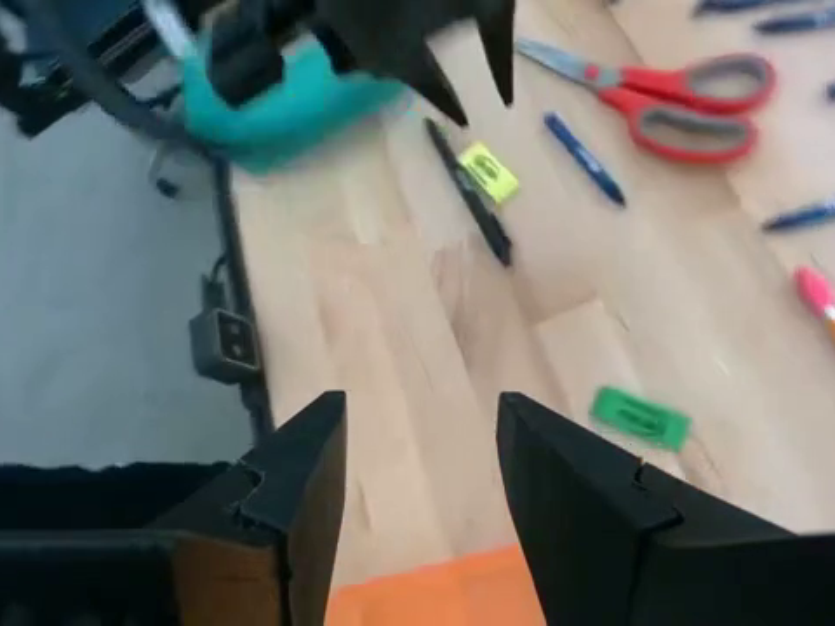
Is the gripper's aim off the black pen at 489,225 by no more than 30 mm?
No

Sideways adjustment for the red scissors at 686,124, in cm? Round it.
Right: 18 cm

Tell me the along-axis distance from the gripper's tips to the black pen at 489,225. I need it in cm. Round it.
About 28 cm

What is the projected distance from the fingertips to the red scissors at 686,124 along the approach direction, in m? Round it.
About 0.27 m

